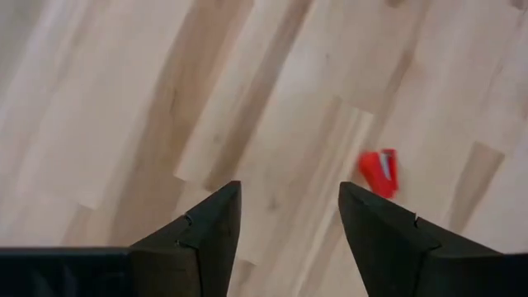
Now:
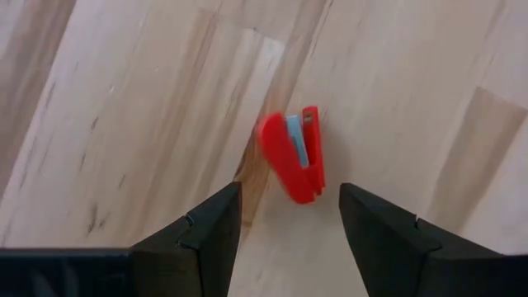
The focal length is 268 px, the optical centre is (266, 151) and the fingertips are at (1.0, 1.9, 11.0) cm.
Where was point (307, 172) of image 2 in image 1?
[389, 182]
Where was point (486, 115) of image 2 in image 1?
[480, 157]
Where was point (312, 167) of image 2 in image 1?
[392, 180]
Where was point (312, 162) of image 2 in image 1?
[392, 177]
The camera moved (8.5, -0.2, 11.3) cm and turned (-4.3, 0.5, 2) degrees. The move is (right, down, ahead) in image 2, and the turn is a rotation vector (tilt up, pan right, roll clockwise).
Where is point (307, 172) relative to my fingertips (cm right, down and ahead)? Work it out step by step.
In image 1: (389, 182)
Lens distortion: small
Without the rotation = (389, 182) rotated by (4.3, -0.5, -2) degrees = (386, 157)
Shift in x = 386 − 307 = 79 px
Pixels from centre = 386 − 266 = 120 px
Depth = (focal length × move right − pixels from centre × move ahead) ÷ shift = (268 × 8.5 − 120 × 11.3) ÷ 79 = (2278 − 1356) ÷ 79 = 922 ÷ 79 = 11.7 cm
Right of the camera = (x − centre x) × depth ÷ focal length = (307 − 266) × 11.7 ÷ 268 = 1.8 cm
Down from the camera = (y − centre y) × depth ÷ focal length = (172 − 151) × 11.7 ÷ 268 = 0.9 cm
Offset = (right, down, depth) − fingertips = (1.8, 0.9, 11.7) − (1.0, 1.9, 11.0) = (0.8, -1.0, 0.7) cm
If I closed now, would that point be between the fingertips? maybe
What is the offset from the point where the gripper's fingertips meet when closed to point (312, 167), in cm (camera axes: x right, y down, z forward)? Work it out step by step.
In image 1: (392, 180)
Lens distortion: small
Without the rotation = (392, 180) rotated by (4.3, -0.5, -2) degrees = (389, 155)
Shift in x = 389 − 312 = 77 px
Pixels from centre = 389 − 266 = 123 px
Depth = (focal length × move right − pixels from centre × move ahead) ÷ shift = (268 × 8.5 − 123 × 11.3) ÷ 77 = (2278 − 1389.9) ÷ 77 = 888.1 ÷ 77 = 11.5 cm
Right of the camera = (x − centre x) × depth ÷ focal length = (312 − 266) × 11.5 ÷ 268 = 2.0 cm
Down from the camera = (y − centre y) × depth ÷ focal length = (167 − 151) × 11.5 ÷ 268 = 0.7 cm
Offset = (right, down, depth) − fingertips = (2.0, 0.7, 11.5) − (1.0, 1.9, 11.0) = (1.0, -1.2, 0.5) cm
If I closed now, would that point be between the fingertips? maybe
